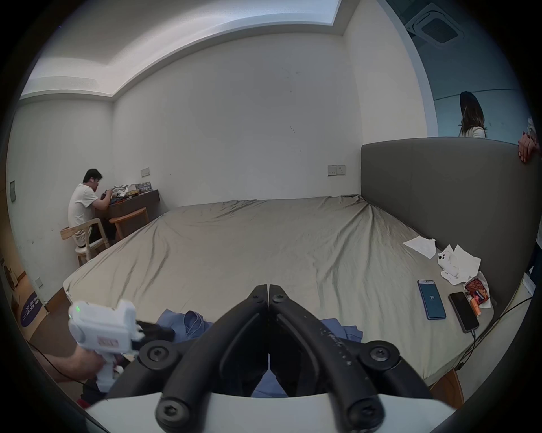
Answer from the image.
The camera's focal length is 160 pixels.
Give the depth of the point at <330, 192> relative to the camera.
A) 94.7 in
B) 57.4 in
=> B
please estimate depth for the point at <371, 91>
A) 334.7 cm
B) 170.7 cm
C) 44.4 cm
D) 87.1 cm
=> D
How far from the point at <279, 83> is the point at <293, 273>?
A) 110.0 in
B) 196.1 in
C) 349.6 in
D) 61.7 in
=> D
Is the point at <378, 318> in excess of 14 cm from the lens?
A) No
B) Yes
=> B
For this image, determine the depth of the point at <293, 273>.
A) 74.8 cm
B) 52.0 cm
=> B
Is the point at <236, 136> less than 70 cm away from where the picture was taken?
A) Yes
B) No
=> B
